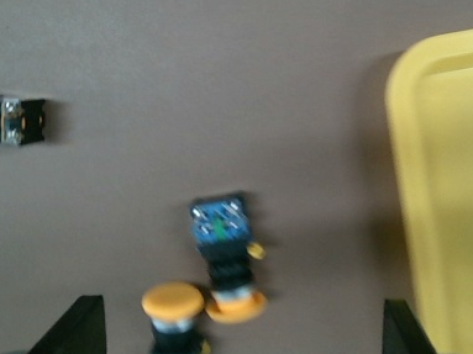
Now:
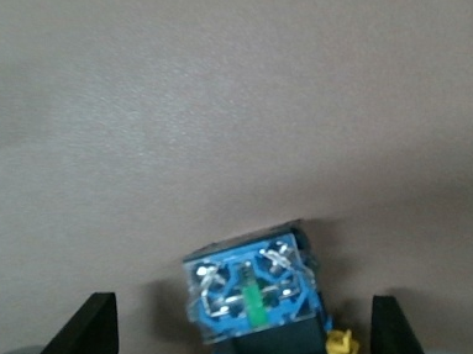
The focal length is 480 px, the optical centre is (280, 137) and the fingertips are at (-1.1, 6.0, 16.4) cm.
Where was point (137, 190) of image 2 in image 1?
[159, 165]
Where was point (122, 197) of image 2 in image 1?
[151, 168]
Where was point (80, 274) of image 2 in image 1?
[128, 206]
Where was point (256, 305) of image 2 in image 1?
[220, 230]
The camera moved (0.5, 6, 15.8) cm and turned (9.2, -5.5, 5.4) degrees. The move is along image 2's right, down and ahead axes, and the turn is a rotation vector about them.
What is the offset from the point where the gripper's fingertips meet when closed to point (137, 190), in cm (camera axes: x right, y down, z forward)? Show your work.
Match in image 1: (159, 165)
Lens distortion: small
Corrected for the turn = (159, 165) rotated by (-9.2, 5.5, -5.4) degrees = (212, 252)
Disparity in x = 212 - 137 = 75 px
Pixels from centre = 212 - 280 = -68 px
Depth = (focal length × move right - pixels from centre × move ahead) / disparity = (480 × 0.5 - (-68) × 15.8) / 75 = (240 - (-1074.4)) / 75 = 1314.4 / 75 = 17.5 cm
Right of the camera = (x - centre x) × depth / focal length = (137 - 280) × 17.5 / 480 = -5.2 cm
Down from the camera = (y - centre y) × depth / focal length = (190 - 137) × 17.5 / 480 = 1.9 cm
Offset = (right, down, depth) - fingertips = (-5.2, 1.9, 17.5) - (-1.1, 6.0, 16.4) = (-4.1, -4.1, 1.1) cm
Would closing now pinch that exact spot? no
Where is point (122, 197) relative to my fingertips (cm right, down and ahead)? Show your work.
Match in image 1: (151, 168)
Lens distortion: small
Corrected for the turn = (151, 168) rotated by (-9.2, 5.5, -5.4) degrees = (204, 255)
Disparity in x = 204 - 122 = 82 px
Pixels from centre = 204 - 280 = -76 px
Depth = (focal length × move right - pixels from centre × move ahead) / disparity = (480 × 0.5 - (-76) × 15.8) / 82 = (240 - (-1200.8)) / 82 = 1440.8 / 82 = 17.6 cm
Right of the camera = (x - centre x) × depth / focal length = (122 - 280) × 17.6 / 480 = -5.8 cm
Down from the camera = (y - centre y) × depth / focal length = (197 - 137) × 17.6 / 480 = 2.2 cm
Offset = (right, down, depth) - fingertips = (-5.8, 2.2, 17.6) - (-1.1, 6.0, 16.4) = (-4.7, -3.8, 1.2) cm
Would closing now pinch that exact spot? no
